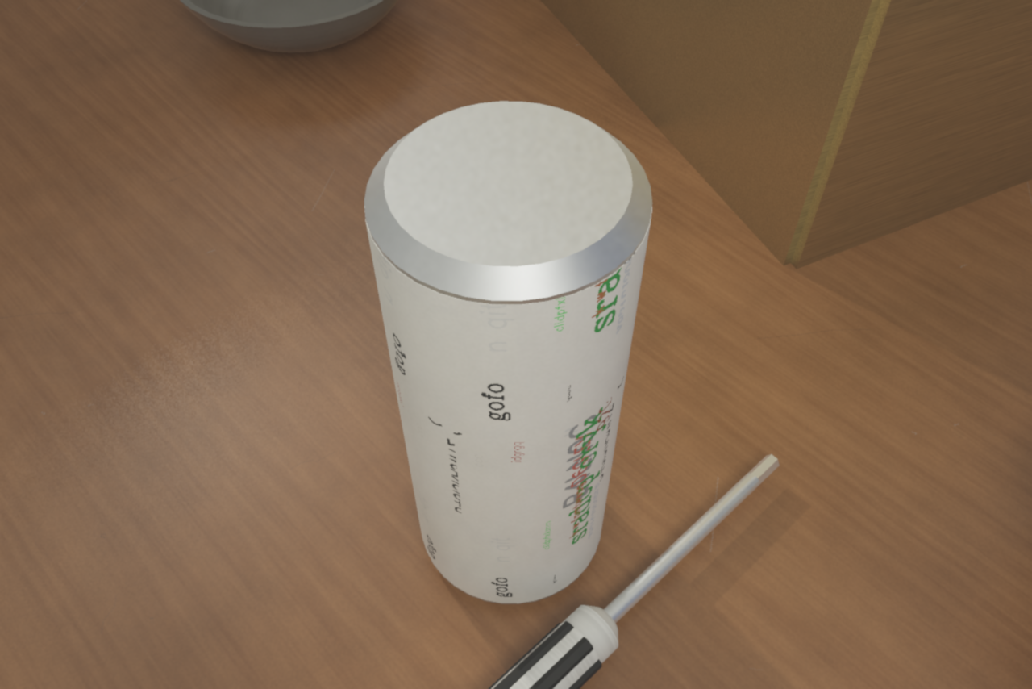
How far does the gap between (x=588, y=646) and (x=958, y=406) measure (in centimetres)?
15.3

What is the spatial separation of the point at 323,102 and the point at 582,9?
0.412 feet

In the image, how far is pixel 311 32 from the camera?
15.11 inches

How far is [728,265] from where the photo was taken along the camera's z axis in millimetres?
333

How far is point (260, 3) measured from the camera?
0.439 meters

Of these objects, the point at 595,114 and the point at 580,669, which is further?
the point at 595,114

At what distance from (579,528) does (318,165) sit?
0.692 ft

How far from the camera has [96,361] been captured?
1.001 feet

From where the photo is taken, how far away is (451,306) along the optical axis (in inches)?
6.00

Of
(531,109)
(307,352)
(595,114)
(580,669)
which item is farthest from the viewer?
(595,114)

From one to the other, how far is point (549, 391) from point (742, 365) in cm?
15.1

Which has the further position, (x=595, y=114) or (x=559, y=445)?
(x=595, y=114)

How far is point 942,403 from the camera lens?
294 mm

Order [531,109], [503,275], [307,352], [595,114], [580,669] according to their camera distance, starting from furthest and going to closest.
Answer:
[595,114], [307,352], [580,669], [531,109], [503,275]

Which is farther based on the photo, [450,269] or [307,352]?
[307,352]

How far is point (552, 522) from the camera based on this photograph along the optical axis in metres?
0.213

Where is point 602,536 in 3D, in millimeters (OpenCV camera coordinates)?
(26, 57, 264)

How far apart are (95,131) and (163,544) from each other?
0.207 meters

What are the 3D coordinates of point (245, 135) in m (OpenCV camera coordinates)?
(-0.115, -0.089, 0.382)

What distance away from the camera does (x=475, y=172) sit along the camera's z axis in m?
0.163

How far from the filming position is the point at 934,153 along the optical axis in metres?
0.316

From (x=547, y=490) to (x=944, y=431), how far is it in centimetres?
15.7

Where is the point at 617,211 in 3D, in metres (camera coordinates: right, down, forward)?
(0.018, -0.023, 0.156)
